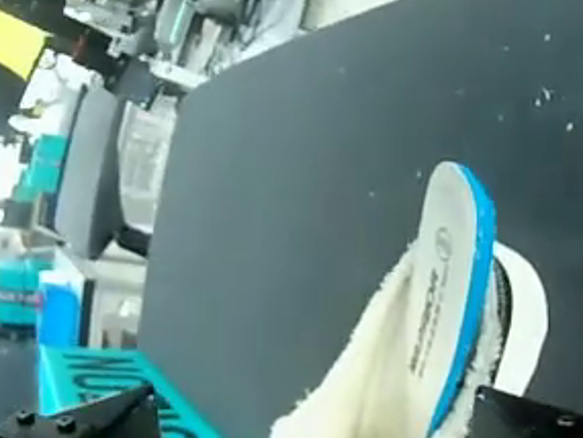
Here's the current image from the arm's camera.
### How far back from the lens is point (258, 301)? Use m. A rough figure will do.
0.4

### How far back from the lens is point (191, 52)? Use m. A rough figure will do.
2.9

### How far back from the lens is point (571, 35)? Use m. A rough figure will do.
0.2

### How far back from the lens is point (41, 158)? Use m. A rough figure will do.
2.4

### How far back from the lens is point (140, 168)? Use m. A rough figure will do.
2.8

### How far back from the lens is point (201, 41)? Use m. A rough figure will do.
2.8

### What's the camera depth reading for point (579, 113)? Use m. A rough figure will do.
0.2

### Point (579, 113) from point (258, 301), distance? Use m. A rough figure will do.
0.3

